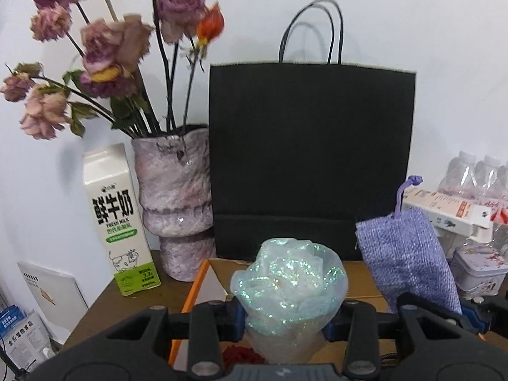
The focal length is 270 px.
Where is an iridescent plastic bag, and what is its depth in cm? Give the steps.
Position in the image: (290, 292)
Edge pixels: (233, 275), (330, 319)
Span in pixels = √((330 - 233)² + (319 - 275)²) = 107 px
True span ≈ 4.5 cm
Depth = focal length · true span / span in pixels = 270 · 4.5 / 107 = 11.4 cm
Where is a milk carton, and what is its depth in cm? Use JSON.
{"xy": [108, 183], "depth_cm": 30.4}
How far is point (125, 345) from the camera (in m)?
0.06
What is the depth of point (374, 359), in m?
0.06
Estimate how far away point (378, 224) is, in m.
0.15
